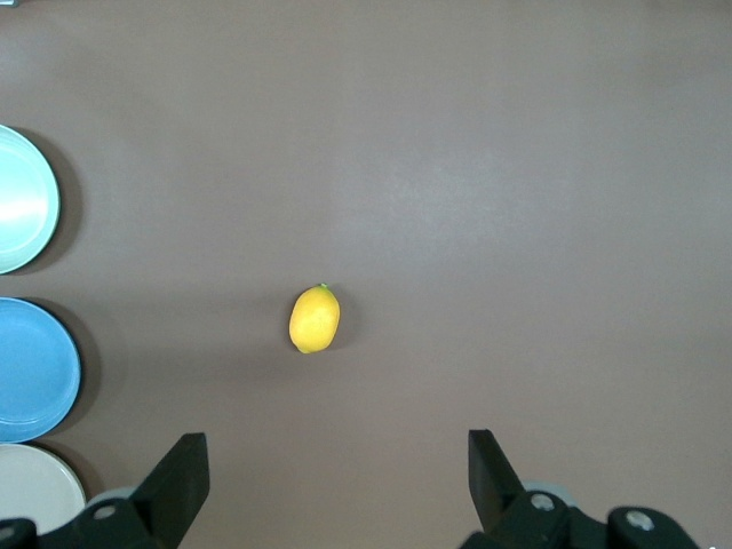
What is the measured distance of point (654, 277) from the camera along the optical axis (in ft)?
2.039

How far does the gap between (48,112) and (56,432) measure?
0.442 metres

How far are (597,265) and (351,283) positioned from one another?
1.135 feet

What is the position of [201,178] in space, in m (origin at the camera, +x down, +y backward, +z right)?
(-0.132, -0.598, -0.226)

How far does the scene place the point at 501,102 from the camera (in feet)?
1.961

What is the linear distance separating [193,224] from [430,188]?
12.88 inches

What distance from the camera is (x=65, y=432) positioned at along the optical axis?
0.621 m

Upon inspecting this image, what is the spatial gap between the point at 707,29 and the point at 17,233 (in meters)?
0.965

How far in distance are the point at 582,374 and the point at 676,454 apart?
190 millimetres

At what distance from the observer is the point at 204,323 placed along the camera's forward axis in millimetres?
614

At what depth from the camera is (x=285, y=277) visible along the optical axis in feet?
2.005

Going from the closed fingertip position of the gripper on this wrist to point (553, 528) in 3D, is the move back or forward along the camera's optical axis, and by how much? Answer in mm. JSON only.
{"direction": "back", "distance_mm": 69}

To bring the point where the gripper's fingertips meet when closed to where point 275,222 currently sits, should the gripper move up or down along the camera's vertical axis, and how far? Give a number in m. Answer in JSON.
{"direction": "up", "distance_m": 0.133}

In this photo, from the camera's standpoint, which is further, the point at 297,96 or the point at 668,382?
the point at 668,382

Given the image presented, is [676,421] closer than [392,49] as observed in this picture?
No

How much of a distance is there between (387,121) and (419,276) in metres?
0.214

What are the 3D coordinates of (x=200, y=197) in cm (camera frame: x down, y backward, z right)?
(-10.7, -60.0, -22.9)

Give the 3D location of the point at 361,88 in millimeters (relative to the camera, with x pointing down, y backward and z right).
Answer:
(-252, -593, -9)

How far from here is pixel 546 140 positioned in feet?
1.978

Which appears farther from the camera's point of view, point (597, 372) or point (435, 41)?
point (597, 372)

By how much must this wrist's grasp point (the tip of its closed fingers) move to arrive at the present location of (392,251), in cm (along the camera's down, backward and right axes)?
(-9.5, -44.8, 4.4)

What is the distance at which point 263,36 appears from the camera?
584 mm

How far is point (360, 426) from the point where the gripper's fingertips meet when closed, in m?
0.491

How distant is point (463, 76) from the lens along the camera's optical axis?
0.594 m

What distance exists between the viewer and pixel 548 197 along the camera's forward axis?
609mm
